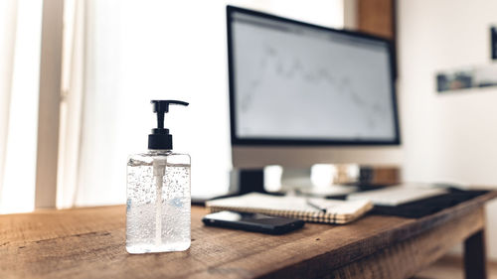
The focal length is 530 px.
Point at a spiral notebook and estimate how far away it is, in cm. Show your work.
Position in the image: (293, 207)
Edge pixels: (206, 203), (371, 209)
Span in pixels = sqrt((371 - 206)**2 + (209 - 203)**2) = 165 px
Real span ~ 25.0 cm
Distance from the camera = focal length * real span / span in pixels = 530 * 25.0 / 165 = 80.3 cm
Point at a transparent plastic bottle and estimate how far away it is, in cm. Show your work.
Position in the image: (158, 194)
Edge pixels: (156, 251), (162, 100)
Span in pixels = sqrt((162 - 156)**2 + (251 - 100)**2) = 151 px
Real span ~ 17.4 cm
Distance from the camera = focal length * real span / span in pixels = 530 * 17.4 / 151 = 61.1 cm
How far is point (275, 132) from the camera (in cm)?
108.1
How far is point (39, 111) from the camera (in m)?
1.108
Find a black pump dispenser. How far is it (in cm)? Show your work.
Position in the image: (160, 131)
Edge pixels: (158, 148), (166, 100)
Span in pixels = sqrt((166 - 158)**2 + (148 - 100)**2) = 49 px
Real span ~ 5.6 cm
Distance from the camera = focal length * real span / span in pixels = 530 * 5.6 / 49 = 60.6 cm
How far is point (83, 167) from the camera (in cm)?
121.0
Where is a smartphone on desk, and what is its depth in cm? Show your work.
Position in the image: (252, 222)
Edge pixels: (202, 218), (303, 225)
Span in pixels = sqrt((303 - 202)**2 + (225 - 218)**2) = 101 px
Real span ~ 13.6 cm
Distance from the camera = focal length * real span / span in pixels = 530 * 13.6 / 101 = 71.4 cm
